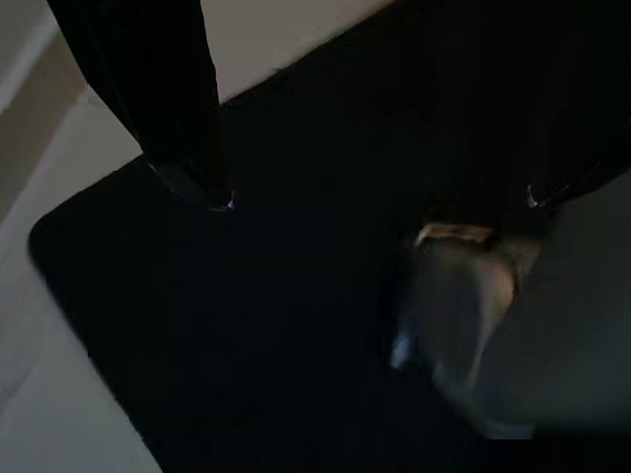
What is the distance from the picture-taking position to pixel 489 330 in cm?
24.8

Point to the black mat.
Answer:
(246,370)

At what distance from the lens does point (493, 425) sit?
0.262 metres

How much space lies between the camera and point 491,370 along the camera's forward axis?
9.87 inches

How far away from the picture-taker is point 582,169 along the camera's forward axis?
0.314ft

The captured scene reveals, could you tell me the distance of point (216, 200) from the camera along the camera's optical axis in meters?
0.110

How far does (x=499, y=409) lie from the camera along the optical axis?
0.814 feet

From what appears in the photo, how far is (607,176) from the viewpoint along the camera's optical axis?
0.093 metres

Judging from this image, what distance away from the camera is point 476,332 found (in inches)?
10.02

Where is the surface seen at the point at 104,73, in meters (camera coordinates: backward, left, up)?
(-0.074, 0.029, 0.022)

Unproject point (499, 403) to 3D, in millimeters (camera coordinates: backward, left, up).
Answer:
(-248, -89, -81)
